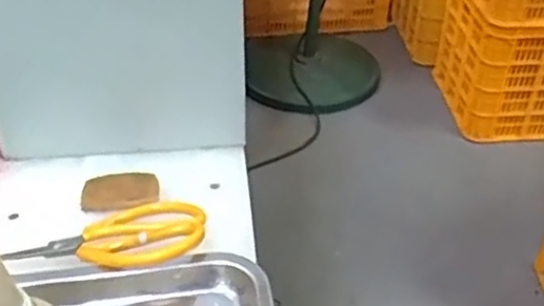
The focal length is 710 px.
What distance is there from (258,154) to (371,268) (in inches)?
31.59

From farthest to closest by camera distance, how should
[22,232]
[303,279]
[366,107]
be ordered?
[366,107]
[303,279]
[22,232]

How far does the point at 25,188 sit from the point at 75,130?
0.240 ft

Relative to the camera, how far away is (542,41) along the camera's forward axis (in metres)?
2.03

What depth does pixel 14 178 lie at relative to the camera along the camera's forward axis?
66.6 cm

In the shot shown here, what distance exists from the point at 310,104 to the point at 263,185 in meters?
0.62

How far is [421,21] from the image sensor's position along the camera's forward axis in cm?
248.8

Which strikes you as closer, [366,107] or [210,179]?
[210,179]

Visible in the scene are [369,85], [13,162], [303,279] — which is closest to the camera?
[13,162]

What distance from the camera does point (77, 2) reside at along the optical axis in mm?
644

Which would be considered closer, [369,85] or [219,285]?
[219,285]

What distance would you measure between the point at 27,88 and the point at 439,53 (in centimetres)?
202.4

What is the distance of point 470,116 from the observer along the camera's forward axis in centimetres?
215.0

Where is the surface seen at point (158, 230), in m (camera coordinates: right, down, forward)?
(-0.092, 0.063, 0.571)

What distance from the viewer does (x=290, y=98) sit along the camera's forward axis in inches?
90.96

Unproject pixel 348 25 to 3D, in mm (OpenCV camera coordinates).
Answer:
(300, -497, 2778)

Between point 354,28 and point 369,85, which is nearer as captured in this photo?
point 369,85

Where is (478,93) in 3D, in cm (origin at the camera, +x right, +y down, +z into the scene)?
(60.9, -17.7, 210.2)

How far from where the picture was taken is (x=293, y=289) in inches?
64.69

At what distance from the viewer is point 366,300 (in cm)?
166.9

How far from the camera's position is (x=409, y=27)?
255.7 cm

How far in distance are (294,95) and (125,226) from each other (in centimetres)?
174.9

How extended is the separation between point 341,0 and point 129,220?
7.392 ft
